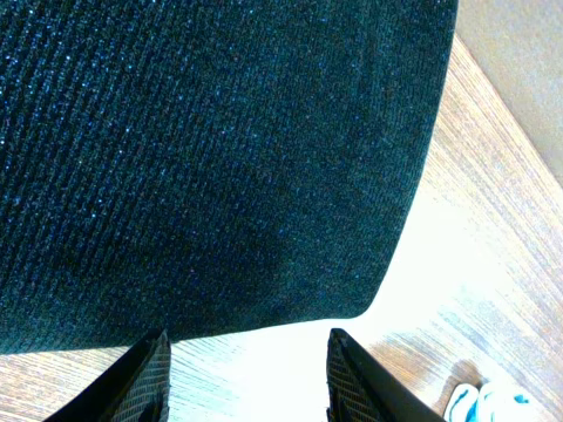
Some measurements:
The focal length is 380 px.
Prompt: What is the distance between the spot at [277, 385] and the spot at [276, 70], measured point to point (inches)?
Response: About 10.5 inches.

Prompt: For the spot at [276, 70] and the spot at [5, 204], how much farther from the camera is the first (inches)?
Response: 1.4 inches.

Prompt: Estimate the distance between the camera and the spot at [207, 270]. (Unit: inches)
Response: About 4.9 inches from the camera.

